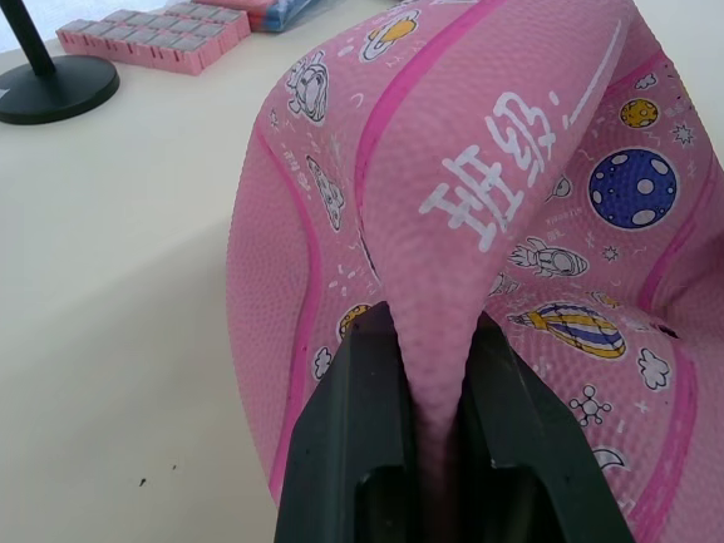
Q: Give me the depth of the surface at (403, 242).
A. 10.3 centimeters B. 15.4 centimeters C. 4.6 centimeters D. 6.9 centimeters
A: D
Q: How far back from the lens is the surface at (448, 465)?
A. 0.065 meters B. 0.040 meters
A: A
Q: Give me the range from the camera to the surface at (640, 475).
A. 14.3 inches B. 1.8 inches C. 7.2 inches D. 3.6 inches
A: D
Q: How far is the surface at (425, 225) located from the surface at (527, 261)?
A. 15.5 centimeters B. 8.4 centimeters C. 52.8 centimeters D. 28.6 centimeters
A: B
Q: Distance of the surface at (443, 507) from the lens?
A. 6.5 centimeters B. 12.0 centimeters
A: A
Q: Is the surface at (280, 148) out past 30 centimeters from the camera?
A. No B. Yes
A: A
